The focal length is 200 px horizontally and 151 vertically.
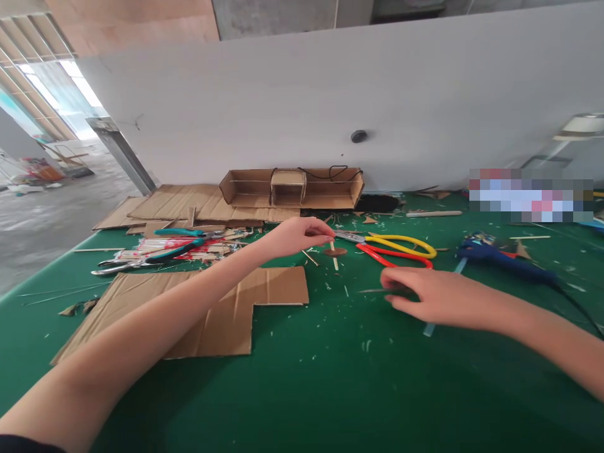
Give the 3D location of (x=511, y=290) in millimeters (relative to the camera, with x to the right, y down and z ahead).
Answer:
(313, 127, 341)

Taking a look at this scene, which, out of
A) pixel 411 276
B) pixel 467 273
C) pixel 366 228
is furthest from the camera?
pixel 366 228

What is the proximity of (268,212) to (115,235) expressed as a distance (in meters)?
0.38

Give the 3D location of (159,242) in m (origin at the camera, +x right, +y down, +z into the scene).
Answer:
(-0.313, 0.046, 0.397)

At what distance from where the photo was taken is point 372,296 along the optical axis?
31.0 cm

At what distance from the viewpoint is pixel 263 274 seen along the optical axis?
32.8cm

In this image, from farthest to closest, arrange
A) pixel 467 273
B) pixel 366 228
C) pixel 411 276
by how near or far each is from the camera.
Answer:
1. pixel 366 228
2. pixel 467 273
3. pixel 411 276

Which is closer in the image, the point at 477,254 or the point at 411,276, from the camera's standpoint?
the point at 411,276

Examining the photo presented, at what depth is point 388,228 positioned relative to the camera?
0.46m

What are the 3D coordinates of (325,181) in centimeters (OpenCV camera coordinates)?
(5.2, -13.9, 47.1)

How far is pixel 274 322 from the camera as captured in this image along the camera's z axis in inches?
10.43

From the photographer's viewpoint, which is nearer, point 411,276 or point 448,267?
point 411,276

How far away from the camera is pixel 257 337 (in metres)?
0.25

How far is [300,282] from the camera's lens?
31.9 cm

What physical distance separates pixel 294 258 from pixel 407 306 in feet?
0.63

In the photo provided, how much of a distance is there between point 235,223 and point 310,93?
529 millimetres

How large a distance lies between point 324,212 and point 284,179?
153mm

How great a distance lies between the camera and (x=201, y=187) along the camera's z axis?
1.800ft

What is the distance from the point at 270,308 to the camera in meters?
0.28

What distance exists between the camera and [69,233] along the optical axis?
161.8cm

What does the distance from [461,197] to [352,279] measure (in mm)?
478

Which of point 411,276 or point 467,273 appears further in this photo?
point 467,273

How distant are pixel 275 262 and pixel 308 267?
6.4 centimetres
